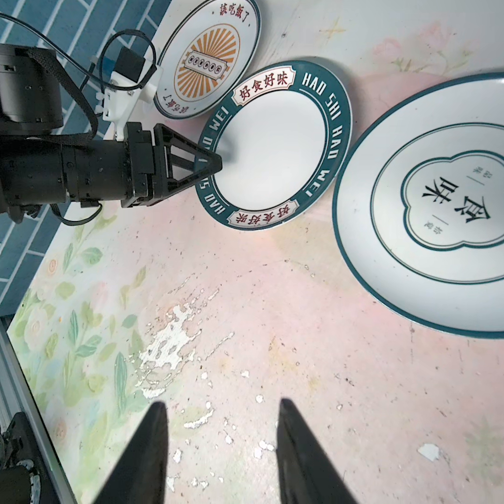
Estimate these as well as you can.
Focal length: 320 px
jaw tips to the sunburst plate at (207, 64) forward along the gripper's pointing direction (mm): 426
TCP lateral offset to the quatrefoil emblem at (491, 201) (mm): right by 201
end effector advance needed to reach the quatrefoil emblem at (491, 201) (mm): 154
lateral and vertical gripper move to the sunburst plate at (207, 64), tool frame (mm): left by 10; up by 82
